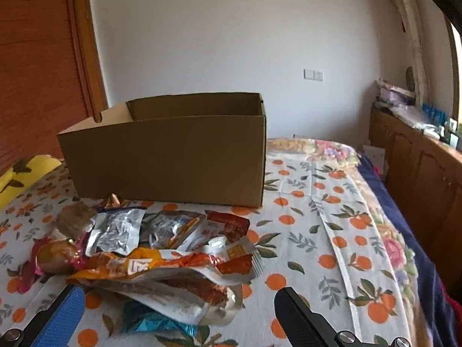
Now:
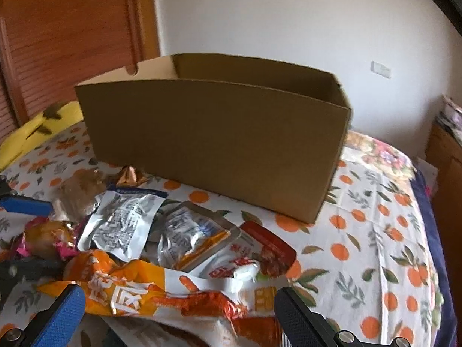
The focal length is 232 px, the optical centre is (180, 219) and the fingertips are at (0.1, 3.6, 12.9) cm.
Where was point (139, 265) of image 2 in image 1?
[140, 251]
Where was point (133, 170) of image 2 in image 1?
[116, 196]
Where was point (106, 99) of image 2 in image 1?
[82, 144]
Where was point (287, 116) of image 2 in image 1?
[222, 133]
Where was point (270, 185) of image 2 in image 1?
[222, 187]
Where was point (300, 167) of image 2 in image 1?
[239, 167]
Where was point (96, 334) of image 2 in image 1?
[115, 314]
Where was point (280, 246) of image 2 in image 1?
[237, 220]
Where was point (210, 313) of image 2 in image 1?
[199, 263]
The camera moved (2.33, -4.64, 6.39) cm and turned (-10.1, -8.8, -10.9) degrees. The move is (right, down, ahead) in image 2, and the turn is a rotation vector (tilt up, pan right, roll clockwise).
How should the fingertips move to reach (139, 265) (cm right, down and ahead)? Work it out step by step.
Match in image 1: (140, 251)
Lens distortion: small
Corrected for the turn = (140, 251) rotated by (10.1, 8.8, 10.9) degrees = (175, 205)
Parallax in y = 205 − 265 = -60 px
Pixels from centre = 205 − 219 = -14 px
Depth = (focal length × move down − pixels from centre × move ahead) / parallax = (232 × (-4.64) − (-14) × 6.39) / (-60) = (-1076.48 − (-89.46)) / (-60) = -987.02 / (-60) = 16.5 cm
Right of the camera = (x − centre x) × depth / focal length = (139 − 180) × 16.5 / 232 = -2.9 cm
Down from the camera = (y − centre y) × depth / focal length = (265 − 219) × 16.5 / 232 = 3.3 cm
Offset = (right, down, depth) − fingertips = (-2.9, 3.3, 16.5) − (0.1, 3.6, 12.9) = (-3.0, -0.3, 3.6) cm
Between the fingers? no
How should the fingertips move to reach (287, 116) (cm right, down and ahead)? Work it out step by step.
Match in image 1: (222, 133)
Lens distortion: too large to triangulate
Depth ≈ 14.8 cm
Right of the camera ≈ 8.1 cm
Down from the camera ≈ -7.8 cm
Offset = (right, down, depth) − fingertips = (8.1, -7.8, 14.8) − (0.1, 3.6, 12.9) = (8.0, -11.4, 1.9) cm
Between the fingers? no
